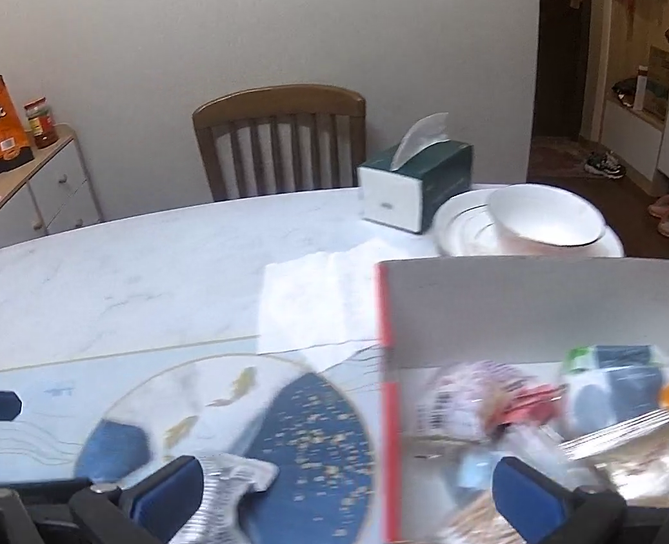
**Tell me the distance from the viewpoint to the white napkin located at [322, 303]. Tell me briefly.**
46.9 centimeters.

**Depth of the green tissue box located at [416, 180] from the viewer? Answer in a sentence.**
It's 53.0 centimeters away.

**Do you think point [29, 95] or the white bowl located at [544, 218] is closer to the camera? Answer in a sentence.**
The white bowl located at [544, 218] is closer to the camera.

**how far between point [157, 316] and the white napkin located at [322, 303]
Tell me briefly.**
17.8 centimeters

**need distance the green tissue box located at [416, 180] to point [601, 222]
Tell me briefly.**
Best guess: 20.9 centimeters.

